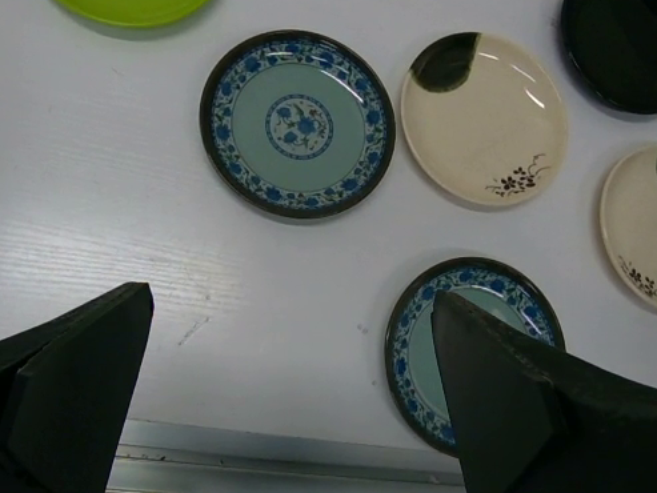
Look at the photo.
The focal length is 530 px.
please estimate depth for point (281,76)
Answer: Along the camera's viewing axis, point (281,76) is 40.5 centimeters out.
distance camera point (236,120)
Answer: From the viewpoint of this photo, point (236,120) is 39.3 centimeters away.
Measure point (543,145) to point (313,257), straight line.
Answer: As the crow flies, point (543,145) to point (313,257) is 22.7 centimeters.
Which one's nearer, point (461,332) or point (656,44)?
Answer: From the camera's viewpoint, the closer of point (461,332) and point (656,44) is point (461,332).
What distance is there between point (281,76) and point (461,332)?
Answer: In the real scene, point (281,76) and point (461,332) are separated by 32.9 centimeters, point to point.
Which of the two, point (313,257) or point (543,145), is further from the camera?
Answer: For point (313,257) versus point (543,145), the deeper object is point (543,145).
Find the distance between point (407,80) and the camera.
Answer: Point (407,80) sits 42.2 centimeters from the camera.
